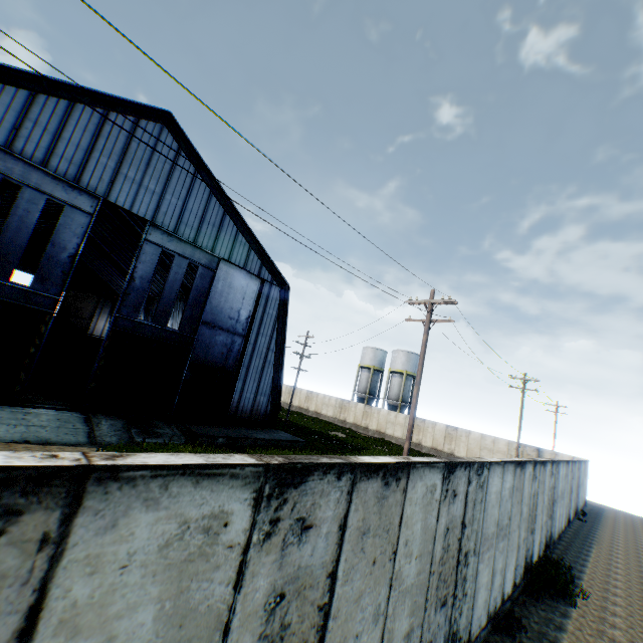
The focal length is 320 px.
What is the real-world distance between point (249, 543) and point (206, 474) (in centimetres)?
74

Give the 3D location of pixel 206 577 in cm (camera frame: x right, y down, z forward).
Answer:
(-78, 173, 218)

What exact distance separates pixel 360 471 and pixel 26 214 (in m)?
18.5

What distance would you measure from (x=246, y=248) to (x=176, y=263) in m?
5.25

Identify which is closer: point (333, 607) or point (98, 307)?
point (333, 607)

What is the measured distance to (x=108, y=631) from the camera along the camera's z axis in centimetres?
176

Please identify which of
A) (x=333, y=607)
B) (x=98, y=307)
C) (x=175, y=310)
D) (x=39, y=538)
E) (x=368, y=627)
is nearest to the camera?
(x=39, y=538)

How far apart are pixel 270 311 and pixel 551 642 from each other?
69.0 ft

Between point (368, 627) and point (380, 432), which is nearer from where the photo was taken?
point (368, 627)

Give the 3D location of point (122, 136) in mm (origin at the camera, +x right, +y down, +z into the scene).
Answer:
(-10584, -9838, 17062)

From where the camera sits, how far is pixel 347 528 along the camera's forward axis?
3.29 m

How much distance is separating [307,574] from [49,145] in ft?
66.6

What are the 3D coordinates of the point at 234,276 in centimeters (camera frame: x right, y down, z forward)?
(-599, -308, 2216)

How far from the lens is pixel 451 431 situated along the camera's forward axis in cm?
3488

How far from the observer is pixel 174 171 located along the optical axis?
750 inches

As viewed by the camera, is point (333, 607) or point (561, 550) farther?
point (561, 550)

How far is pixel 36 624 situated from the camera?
1.55m

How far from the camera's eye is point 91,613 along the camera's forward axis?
5.60 feet

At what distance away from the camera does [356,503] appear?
3395mm

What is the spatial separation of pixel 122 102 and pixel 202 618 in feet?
72.9

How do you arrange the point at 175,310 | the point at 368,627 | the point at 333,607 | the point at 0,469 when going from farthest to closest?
the point at 175,310, the point at 368,627, the point at 333,607, the point at 0,469

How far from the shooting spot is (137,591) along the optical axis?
1.87 m

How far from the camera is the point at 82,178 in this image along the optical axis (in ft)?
52.2
